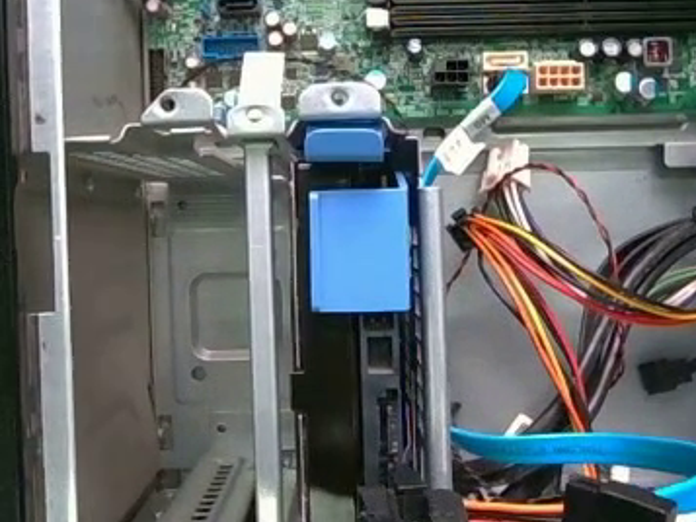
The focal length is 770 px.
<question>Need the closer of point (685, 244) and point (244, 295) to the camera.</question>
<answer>Point (685, 244) sits closer.</answer>
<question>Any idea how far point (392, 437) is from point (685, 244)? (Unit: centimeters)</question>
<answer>approx 15.2 cm</answer>
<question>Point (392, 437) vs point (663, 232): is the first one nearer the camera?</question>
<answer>Yep.</answer>
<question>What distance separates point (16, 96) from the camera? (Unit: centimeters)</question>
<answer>Estimated at 14.8 cm.</answer>
